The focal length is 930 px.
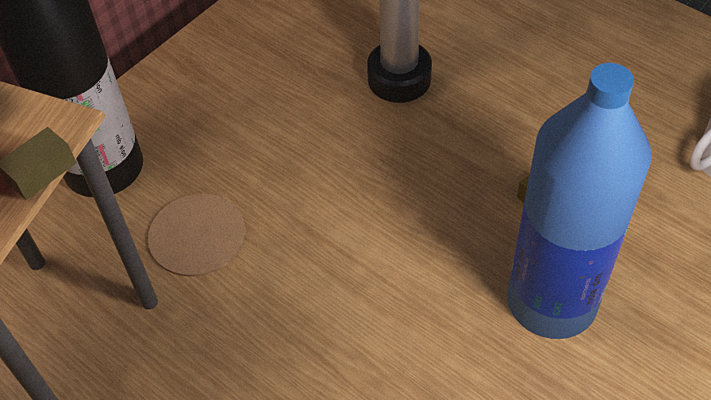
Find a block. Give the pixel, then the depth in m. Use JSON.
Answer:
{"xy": [36, 163], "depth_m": 0.653}

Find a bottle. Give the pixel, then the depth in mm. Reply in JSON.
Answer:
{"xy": [578, 206], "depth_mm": 714}

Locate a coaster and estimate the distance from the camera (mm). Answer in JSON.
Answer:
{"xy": [196, 235], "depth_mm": 965}

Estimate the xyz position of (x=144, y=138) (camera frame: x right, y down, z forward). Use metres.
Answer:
(-0.237, -0.069, 1.049)

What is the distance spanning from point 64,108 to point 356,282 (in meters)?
0.35

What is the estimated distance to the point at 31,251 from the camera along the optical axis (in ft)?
3.04

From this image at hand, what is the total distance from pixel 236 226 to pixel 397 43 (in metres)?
0.26

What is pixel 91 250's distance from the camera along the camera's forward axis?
37.92 inches

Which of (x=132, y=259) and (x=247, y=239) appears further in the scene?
(x=247, y=239)

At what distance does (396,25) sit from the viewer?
98.7 cm

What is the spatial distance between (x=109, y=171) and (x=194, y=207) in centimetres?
9.5

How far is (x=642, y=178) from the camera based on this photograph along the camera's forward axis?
0.70 m

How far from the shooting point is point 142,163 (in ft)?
3.37

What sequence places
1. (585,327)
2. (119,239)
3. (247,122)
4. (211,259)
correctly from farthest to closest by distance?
(247,122), (211,259), (585,327), (119,239)

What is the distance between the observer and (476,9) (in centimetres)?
115.2

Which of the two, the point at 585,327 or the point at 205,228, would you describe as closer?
the point at 585,327

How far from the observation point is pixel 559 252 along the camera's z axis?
770mm

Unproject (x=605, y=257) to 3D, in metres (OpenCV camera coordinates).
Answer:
(0.208, 0.048, 0.777)

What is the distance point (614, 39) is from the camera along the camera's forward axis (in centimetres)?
111.3

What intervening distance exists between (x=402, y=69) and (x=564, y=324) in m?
0.34
